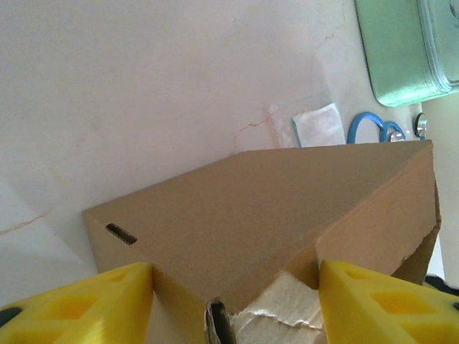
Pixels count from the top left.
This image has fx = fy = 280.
1. Where do I need to move, side to side and up and down, to be pointing at the paper box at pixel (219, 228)?
Left 0.6 centimetres, up 0.5 centimetres
2. On which side, left or right, of the fingers is the blue stethoscope?
Right
3. How far should I advance the hand so its fingertips are level with the blue stethoscope?
35.7 centimetres
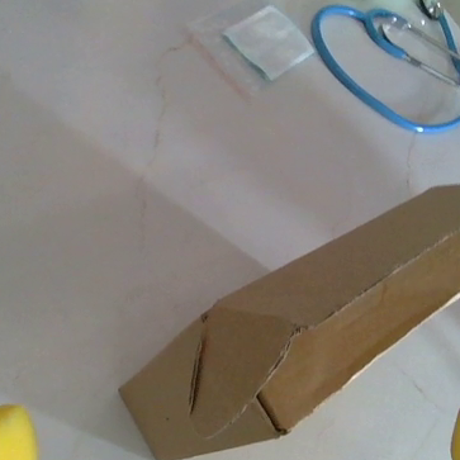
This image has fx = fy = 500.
4. On which side, left or right, of the fingers is the paper box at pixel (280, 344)?
Right
5. How far should I advance the hand so its fingertips are level with the paper box?
5.3 centimetres
